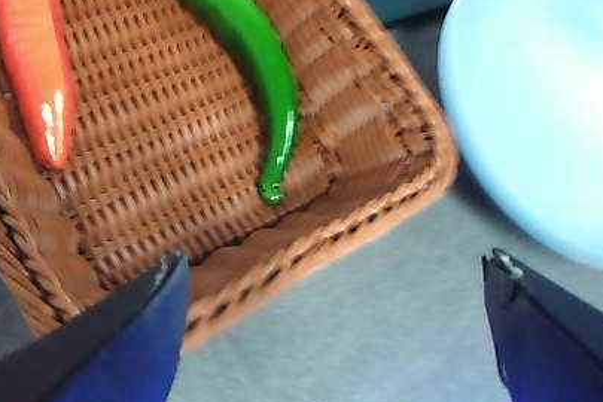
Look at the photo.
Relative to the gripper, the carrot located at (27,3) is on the left.
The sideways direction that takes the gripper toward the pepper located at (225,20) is left.
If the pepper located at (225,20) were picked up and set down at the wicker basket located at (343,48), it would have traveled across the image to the right.
